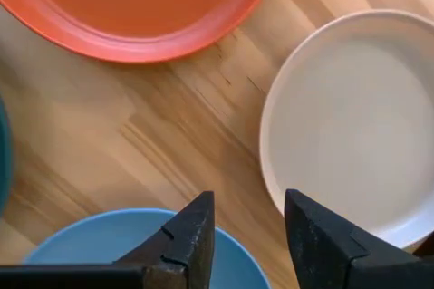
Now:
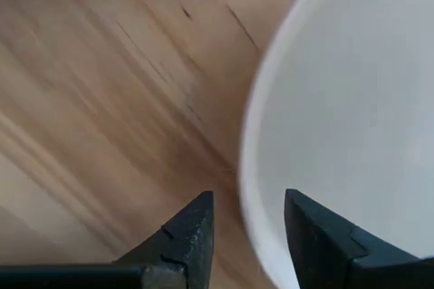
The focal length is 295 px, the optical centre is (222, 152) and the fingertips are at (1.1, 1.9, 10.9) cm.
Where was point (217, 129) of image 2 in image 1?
[247, 137]
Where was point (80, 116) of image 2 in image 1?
[180, 134]
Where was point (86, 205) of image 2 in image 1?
[180, 179]
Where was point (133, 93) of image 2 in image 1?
[205, 122]
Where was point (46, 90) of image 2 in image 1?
[165, 122]
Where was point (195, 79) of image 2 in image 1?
[235, 113]
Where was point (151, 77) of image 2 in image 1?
[213, 113]
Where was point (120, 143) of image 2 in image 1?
[198, 147]
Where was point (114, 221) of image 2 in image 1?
[193, 188]
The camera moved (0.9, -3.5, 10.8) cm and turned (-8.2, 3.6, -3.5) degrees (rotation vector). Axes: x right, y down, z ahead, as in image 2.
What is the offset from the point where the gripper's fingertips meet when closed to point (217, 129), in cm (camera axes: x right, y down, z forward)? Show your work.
In image 1: (247, 137)
Lens distortion: small
Corrected for the turn = (247, 137) rotated by (8.2, -3.6, 3.5) degrees = (231, 95)
Parallax in y = 95 - 129 = -34 px
Pixels from centre = 95 - 152 = -57 px
Depth = (focal length * move down - pixels from centre * move ahead) / parallax = (295 * (-3.5) - (-57) * 10.8) / (-34) = (-1032.5 - (-615.6)) / (-34) = -416.9 / (-34) = 12.3 cm
Right of the camera = (x - centre x) * depth / focal length = (217 - 222) * 12.3 / 295 = -0.2 cm
Down from the camera = (y - centre y) * depth / focal length = (129 - 152) * 12.3 / 295 = -1.0 cm
Offset = (right, down, depth) - fingertips = (-0.2, -1.0, 12.3) - (1.1, 1.9, 10.9) = (-1.3, -2.9, 1.4) cm
Would closing now pinch that exact spot? no
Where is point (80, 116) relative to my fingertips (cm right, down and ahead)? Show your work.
In image 1: (180, 134)
Lens distortion: small
Corrected for the turn = (180, 134) rotated by (8.2, -3.6, 3.5) degrees = (162, 87)
Parallax in x = 162 - 80 = 82 px
Pixels from centre = 162 - 222 = -60 px
Depth = (focal length * move right - pixels from centre * move ahead) / parallax = (295 * 0.9 - (-60) * 10.8) / 82 = (265.5 - (-648)) / 82 = 913.5 / 82 = 11.1 cm
Right of the camera = (x - centre x) * depth / focal length = (80 - 222) * 11.1 / 295 = -5.3 cm
Down from the camera = (y - centre y) * depth / focal length = (116 - 152) * 11.1 / 295 = -1.4 cm
Offset = (right, down, depth) - fingertips = (-5.3, -1.4, 11.1) - (1.1, 1.9, 10.9) = (-6.4, -3.3, 0.2) cm
Would closing now pinch that exact spot? no
